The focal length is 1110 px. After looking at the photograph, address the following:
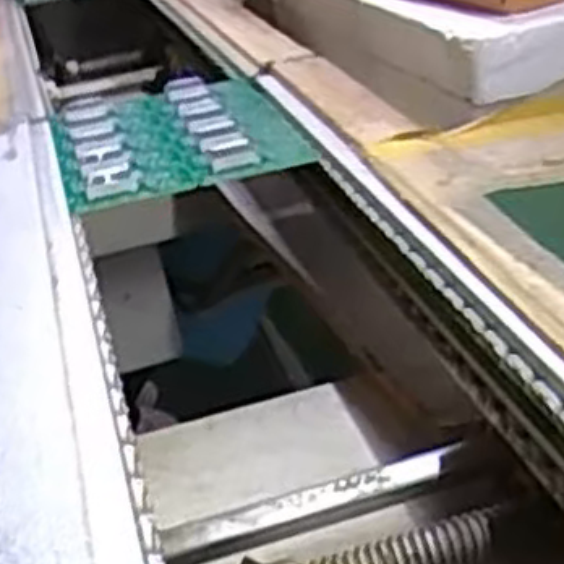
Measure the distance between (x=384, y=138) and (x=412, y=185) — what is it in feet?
0.252

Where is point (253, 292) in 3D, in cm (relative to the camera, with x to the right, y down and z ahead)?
(-2.9, 1.1, 116.1)

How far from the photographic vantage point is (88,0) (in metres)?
1.313

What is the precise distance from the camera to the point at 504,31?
0.553m

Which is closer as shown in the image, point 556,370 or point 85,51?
point 556,370

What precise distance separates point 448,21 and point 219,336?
0.660m

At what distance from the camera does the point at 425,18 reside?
2.102 ft

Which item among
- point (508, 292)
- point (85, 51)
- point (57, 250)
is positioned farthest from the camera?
point (85, 51)

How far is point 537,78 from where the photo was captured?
0.549 m

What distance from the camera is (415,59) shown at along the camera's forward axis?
658 millimetres

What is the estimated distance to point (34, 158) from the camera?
62.5cm

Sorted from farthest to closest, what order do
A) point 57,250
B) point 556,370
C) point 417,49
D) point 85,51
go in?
point 85,51, point 417,49, point 57,250, point 556,370

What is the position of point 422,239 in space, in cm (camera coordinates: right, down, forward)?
(5.6, -1.7, 44.5)

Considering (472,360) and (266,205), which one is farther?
(266,205)

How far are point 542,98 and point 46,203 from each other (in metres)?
0.247

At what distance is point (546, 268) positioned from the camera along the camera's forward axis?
14.79 inches

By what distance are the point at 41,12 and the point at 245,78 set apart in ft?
2.175

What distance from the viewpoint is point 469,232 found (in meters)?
0.416

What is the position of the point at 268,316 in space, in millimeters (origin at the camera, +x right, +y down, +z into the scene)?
(-14, 36, 1172)

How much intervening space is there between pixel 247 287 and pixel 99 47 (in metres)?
0.344

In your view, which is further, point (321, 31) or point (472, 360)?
point (321, 31)

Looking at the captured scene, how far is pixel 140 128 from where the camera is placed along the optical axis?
0.690 meters

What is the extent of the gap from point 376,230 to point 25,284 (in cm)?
15.1
